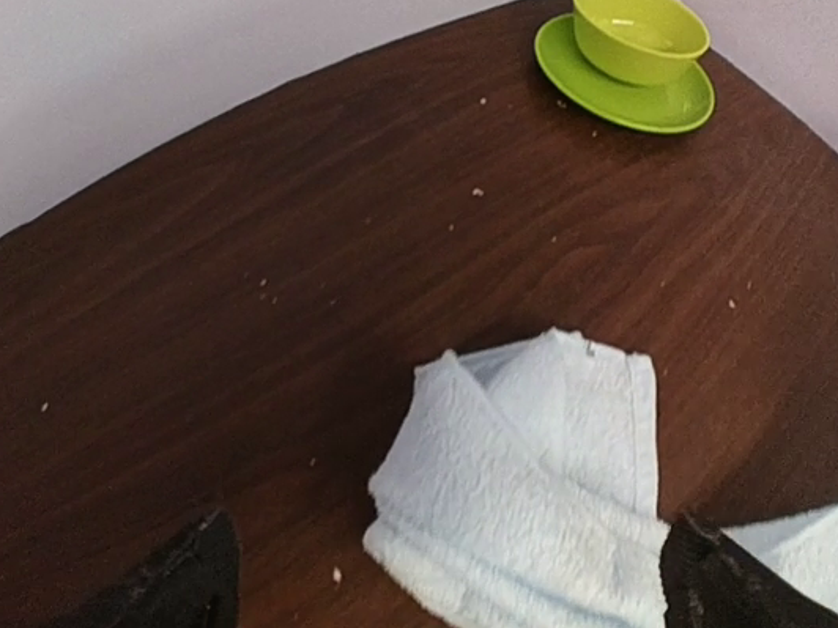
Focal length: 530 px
1. How far ahead of the fingertips is the green bowl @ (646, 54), measured along the gripper's pointing direction?
306 millimetres
2. Does the robot need to move its hand up or down, as its camera sees things, to point at the green bowl?
up
3. Quick one: lateral offset from the jaws to the green bowl?
right by 138 millimetres
